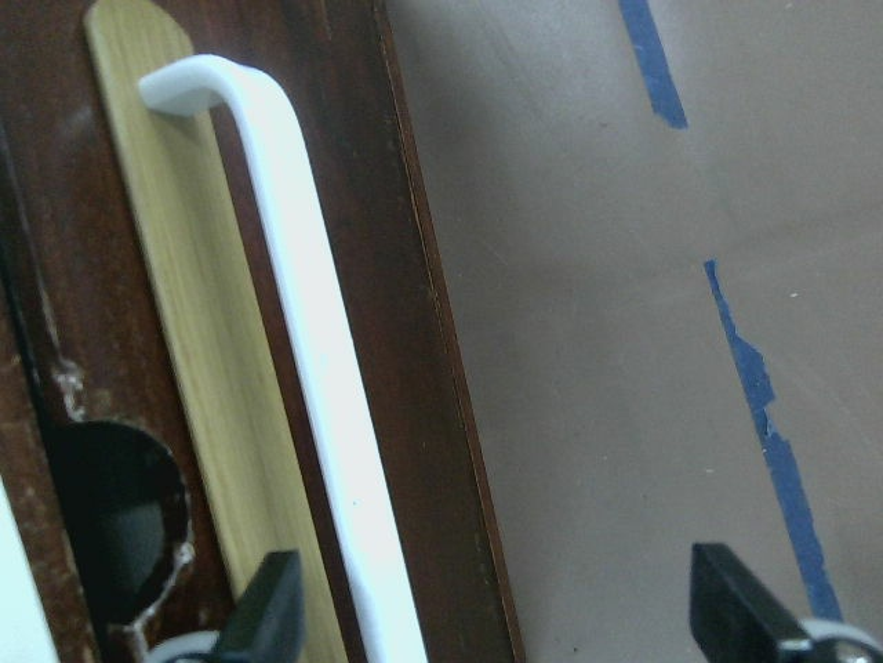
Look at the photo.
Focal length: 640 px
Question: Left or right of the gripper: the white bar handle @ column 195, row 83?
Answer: Left.

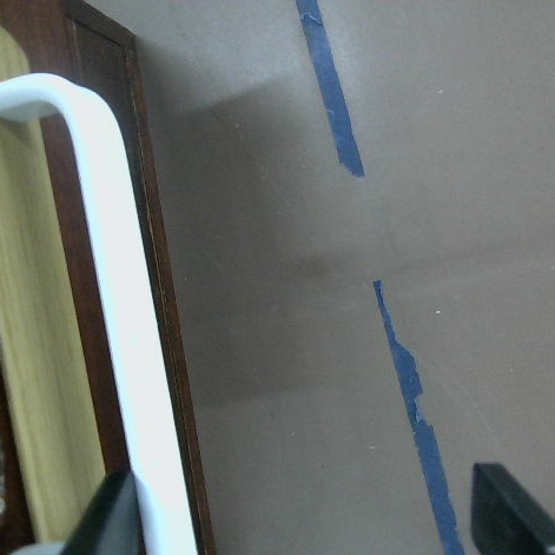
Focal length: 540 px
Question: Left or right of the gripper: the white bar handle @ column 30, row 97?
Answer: Left.

